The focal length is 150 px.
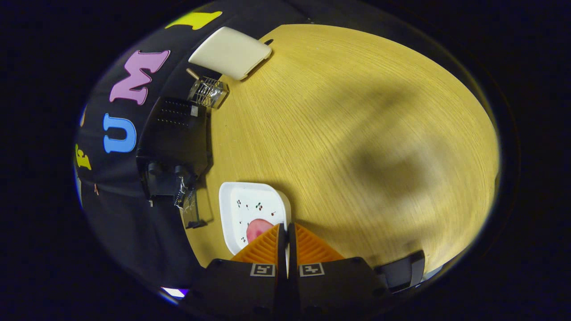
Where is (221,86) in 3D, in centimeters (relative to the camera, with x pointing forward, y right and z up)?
(32.8, -19.7, 26.5)

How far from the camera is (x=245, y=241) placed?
0.22 metres

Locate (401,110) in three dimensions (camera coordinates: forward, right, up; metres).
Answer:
(0.104, 0.112, 0.064)

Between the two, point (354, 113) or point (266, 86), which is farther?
point (266, 86)

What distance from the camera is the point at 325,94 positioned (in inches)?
6.25

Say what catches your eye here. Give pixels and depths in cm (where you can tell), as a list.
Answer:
- black toaster oven (174, 138): 26.1 cm
- small wire rack (208, 91)
- cream board (231, 52)
- white square plate (243, 210): 22.5 cm
- wide wooden tabletop (357, 133): 13.5 cm

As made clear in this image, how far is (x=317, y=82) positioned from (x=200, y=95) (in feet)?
1.20

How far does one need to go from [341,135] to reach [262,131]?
0.414 ft

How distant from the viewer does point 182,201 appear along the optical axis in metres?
0.41

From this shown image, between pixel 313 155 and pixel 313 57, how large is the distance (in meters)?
0.19

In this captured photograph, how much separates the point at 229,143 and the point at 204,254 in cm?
55.8

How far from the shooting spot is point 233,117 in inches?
11.40

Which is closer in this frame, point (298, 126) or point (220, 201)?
point (298, 126)

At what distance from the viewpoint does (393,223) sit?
4.04 inches

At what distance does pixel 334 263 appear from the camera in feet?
0.21

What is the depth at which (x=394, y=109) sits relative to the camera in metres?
0.11

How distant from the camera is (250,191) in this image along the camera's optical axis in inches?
8.52
